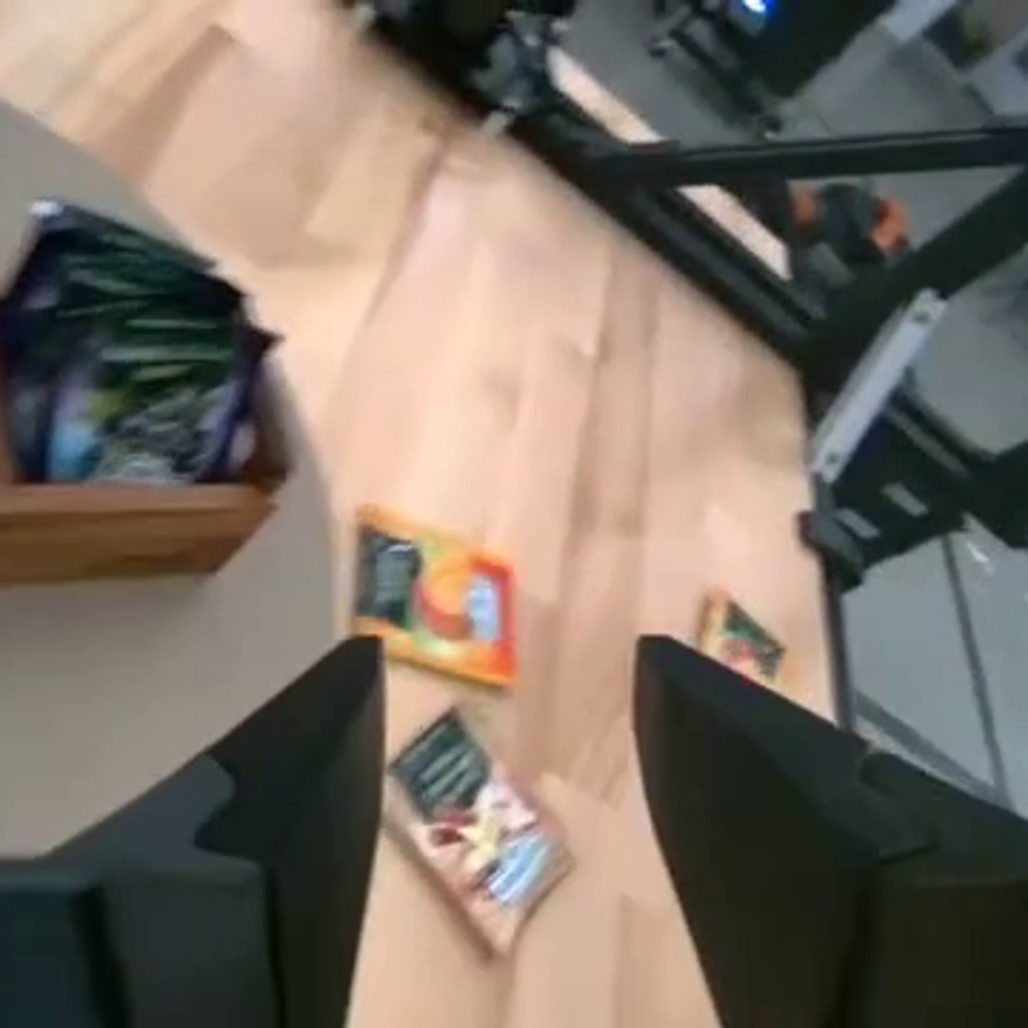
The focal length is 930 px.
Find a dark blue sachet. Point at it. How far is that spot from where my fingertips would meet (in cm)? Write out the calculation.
Where the fingertips would meet: at (515, 684), depth ≈ 11.0 cm
Dark blue sachet: at (127, 361), depth ≈ 26.9 cm
Ahead = object depth - fingertip depth = 26.9 - 11.0 = 15.9 cm
Right of the fingertips ≈ -9.9 cm
Down from the fingertips ≈ -6.6 cm
Total distance = √(ahead² + right² + down²) = √(15.9² + (-9.9)² + (-6.6)²) = 19.9 cm
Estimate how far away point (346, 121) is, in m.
0.519
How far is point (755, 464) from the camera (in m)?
0.605
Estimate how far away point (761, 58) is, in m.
3.438
